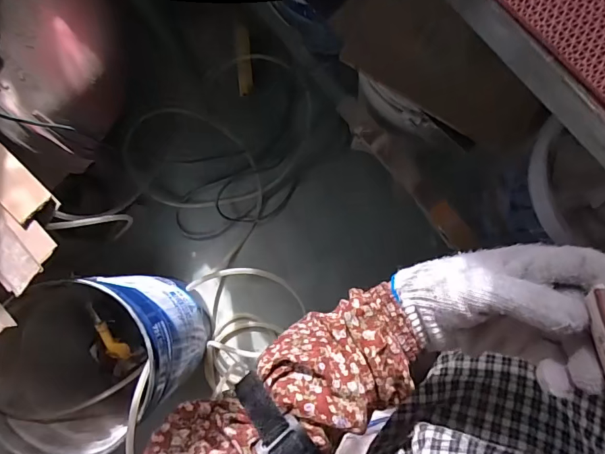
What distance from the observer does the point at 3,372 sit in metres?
0.688

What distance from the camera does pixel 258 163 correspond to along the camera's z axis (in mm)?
972

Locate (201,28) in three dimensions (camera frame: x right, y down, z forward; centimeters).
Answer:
(-21.1, -41.4, 87.9)

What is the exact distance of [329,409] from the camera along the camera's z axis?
0.982 feet

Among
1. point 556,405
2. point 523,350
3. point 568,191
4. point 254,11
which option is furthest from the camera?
point 254,11

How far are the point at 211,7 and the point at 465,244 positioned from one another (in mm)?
693

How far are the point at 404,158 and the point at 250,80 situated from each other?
0.394 metres

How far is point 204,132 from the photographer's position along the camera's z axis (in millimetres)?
949

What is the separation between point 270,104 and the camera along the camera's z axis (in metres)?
0.941

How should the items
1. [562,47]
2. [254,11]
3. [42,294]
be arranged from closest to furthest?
[562,47] < [42,294] < [254,11]

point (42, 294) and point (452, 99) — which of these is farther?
point (42, 294)

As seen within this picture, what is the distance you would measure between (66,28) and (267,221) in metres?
0.532

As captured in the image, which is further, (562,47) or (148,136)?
(148,136)

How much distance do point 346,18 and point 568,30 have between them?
37.6cm

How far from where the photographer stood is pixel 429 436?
0.370m

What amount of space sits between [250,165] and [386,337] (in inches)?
28.30

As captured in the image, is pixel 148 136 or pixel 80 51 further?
pixel 148 136

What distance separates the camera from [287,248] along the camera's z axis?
99.8cm

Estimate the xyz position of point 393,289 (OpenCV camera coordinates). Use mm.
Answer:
(72, 50, 334)

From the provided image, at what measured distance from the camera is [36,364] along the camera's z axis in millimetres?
739

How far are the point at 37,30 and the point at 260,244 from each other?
22.84 inches

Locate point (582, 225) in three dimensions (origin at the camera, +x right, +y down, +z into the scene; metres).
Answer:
(0.393, -0.002, 0.586)

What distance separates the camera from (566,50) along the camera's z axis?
0.263 meters
